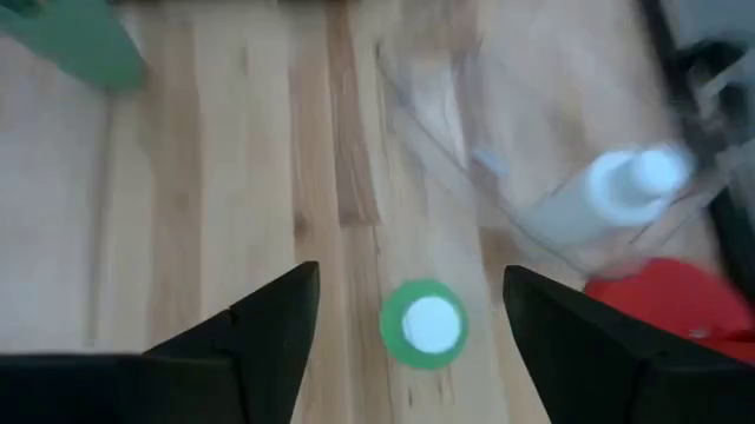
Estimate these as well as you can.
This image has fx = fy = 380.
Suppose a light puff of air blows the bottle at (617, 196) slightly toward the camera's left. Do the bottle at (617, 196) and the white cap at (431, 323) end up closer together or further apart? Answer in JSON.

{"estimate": "closer together"}

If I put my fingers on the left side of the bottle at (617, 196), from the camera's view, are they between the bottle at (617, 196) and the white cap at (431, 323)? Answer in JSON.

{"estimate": "yes"}

